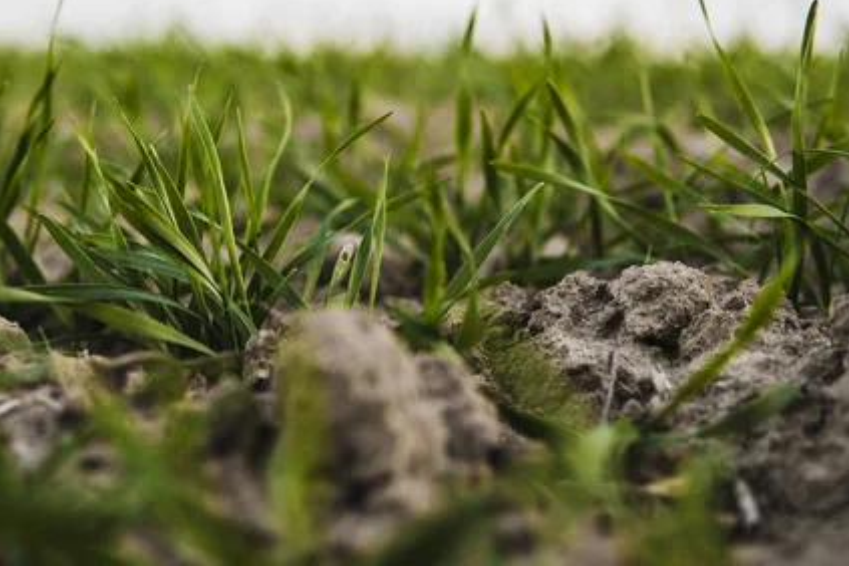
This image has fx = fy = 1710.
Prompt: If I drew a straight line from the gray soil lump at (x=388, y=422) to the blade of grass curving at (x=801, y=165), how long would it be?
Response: 21.4 cm

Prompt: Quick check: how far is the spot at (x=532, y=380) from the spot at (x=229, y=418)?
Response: 11.7 cm

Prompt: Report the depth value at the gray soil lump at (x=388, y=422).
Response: 46.7 cm

